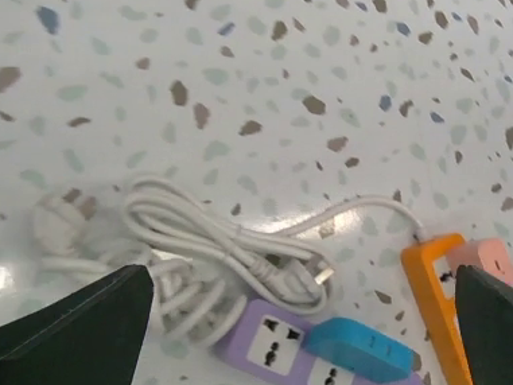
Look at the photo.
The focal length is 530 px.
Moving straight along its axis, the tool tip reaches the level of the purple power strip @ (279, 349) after 0.081 m.
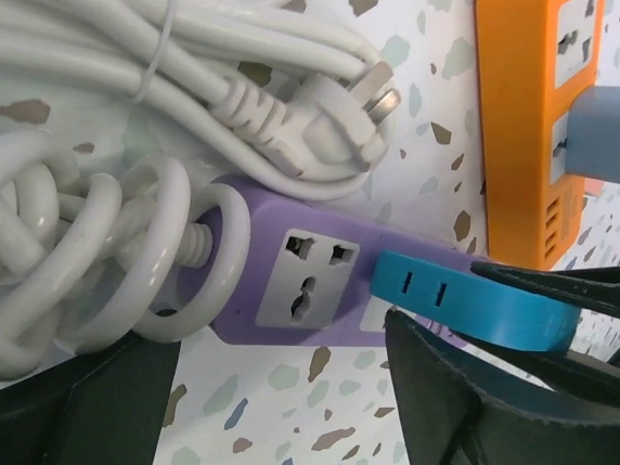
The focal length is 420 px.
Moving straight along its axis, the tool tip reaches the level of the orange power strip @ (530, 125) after 0.088 m.
